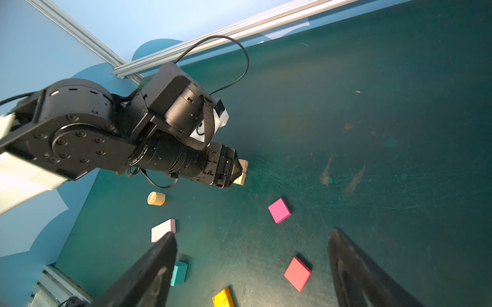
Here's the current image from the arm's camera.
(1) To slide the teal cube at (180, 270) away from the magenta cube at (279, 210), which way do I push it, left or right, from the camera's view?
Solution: left
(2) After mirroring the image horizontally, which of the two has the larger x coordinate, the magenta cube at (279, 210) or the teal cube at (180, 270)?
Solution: the teal cube
